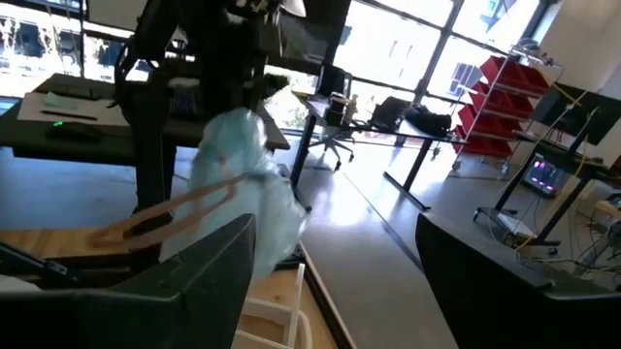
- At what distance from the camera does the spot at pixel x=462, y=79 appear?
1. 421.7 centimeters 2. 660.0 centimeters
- 1
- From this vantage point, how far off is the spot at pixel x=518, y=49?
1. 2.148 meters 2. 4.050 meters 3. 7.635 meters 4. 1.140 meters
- 2
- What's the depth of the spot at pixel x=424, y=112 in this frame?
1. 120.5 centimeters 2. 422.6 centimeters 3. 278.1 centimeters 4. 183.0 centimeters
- 3
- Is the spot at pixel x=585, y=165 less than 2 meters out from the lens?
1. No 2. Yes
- 1
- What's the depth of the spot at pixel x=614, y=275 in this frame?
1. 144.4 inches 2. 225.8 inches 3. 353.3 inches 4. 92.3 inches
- 4
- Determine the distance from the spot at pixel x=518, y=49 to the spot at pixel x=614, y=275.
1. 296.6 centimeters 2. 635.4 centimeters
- 1
